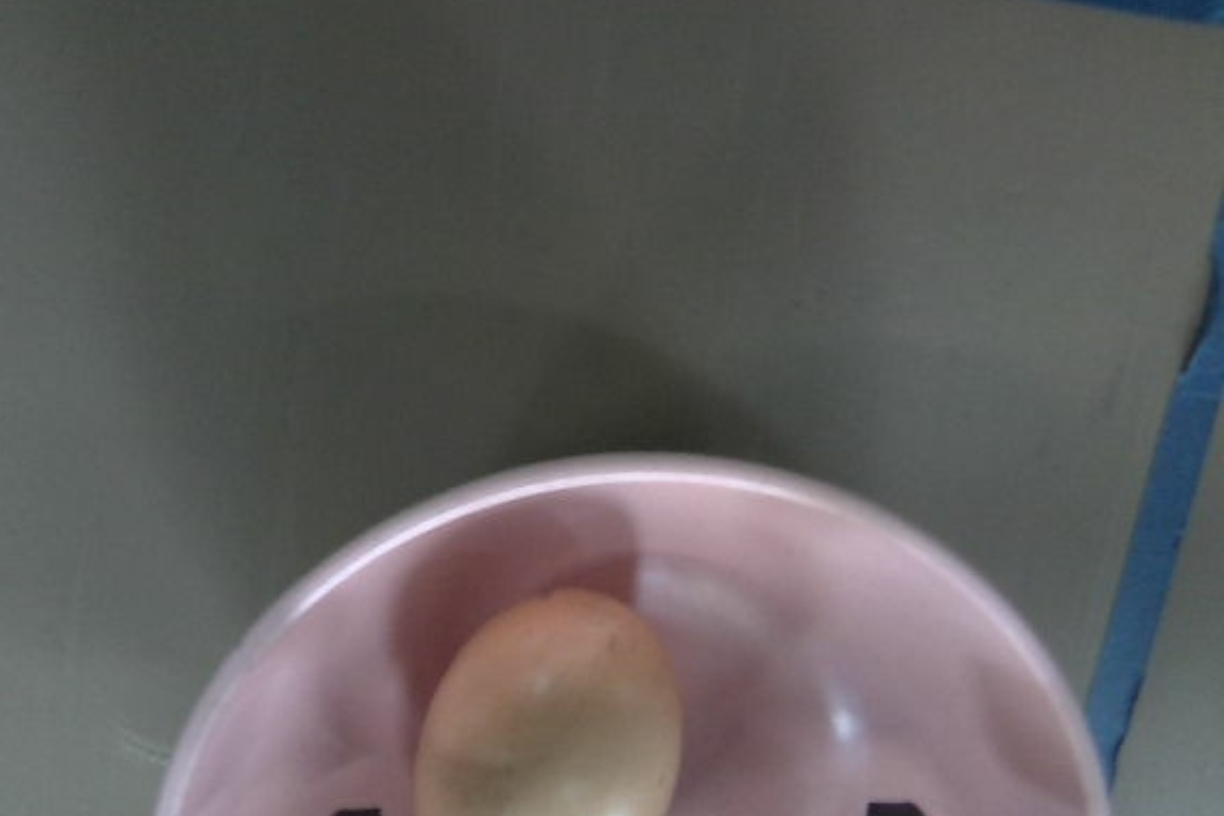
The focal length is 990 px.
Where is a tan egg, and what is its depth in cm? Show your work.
Position in the image: (548, 754)
Edges: (415, 762), (679, 762)
Span in the image = 679 - 415 = 264 px
Actual span ≈ 4.4 cm
Distance = focal length * actual span / span in the image = 990 * 4.4 / 264 = 16.5 cm
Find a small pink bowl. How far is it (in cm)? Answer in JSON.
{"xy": [883, 662], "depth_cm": 16.0}
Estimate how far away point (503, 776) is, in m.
0.154
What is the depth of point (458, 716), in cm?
15.9
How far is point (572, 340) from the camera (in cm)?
17.4
